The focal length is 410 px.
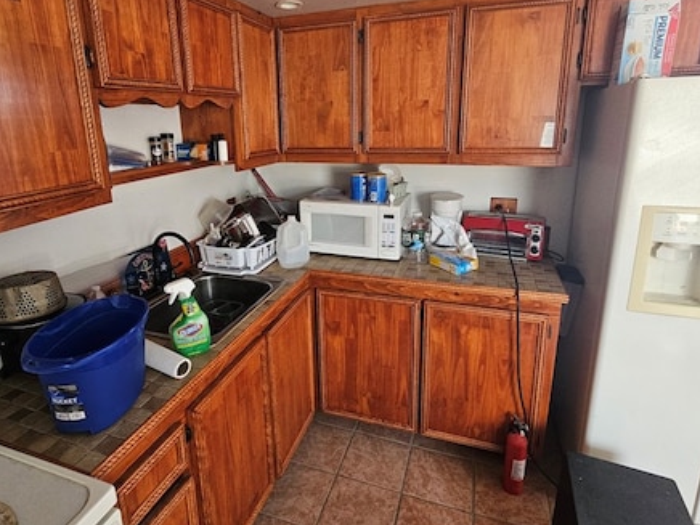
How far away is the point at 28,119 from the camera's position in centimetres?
92

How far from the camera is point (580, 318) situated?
192 cm

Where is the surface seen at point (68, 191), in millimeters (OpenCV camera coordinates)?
(-796, -202, 1060)

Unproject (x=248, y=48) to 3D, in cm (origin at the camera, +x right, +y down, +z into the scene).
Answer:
(-48, -99, 174)

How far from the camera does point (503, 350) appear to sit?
189 centimetres

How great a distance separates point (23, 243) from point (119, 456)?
2.67ft

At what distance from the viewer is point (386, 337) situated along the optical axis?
2.02 metres

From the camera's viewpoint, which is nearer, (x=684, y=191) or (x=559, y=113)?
(x=684, y=191)

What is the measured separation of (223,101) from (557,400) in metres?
2.25

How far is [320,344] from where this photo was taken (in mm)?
2128

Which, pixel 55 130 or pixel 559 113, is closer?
pixel 55 130

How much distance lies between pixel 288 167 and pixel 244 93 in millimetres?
833

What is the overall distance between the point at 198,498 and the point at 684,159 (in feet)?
6.19

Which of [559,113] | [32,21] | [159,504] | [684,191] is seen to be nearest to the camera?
[32,21]

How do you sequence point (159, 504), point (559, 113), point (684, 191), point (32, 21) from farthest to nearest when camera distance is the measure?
point (559, 113), point (684, 191), point (159, 504), point (32, 21)

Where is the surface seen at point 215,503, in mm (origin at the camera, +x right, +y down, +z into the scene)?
(-450, 777, 1394)

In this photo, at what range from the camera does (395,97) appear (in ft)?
6.29

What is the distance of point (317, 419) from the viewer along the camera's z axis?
2.35 m

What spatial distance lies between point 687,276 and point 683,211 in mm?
283

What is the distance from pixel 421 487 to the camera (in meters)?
1.99

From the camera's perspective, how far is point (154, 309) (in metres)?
1.59

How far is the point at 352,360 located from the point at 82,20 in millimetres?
1770

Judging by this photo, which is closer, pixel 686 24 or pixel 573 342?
pixel 686 24
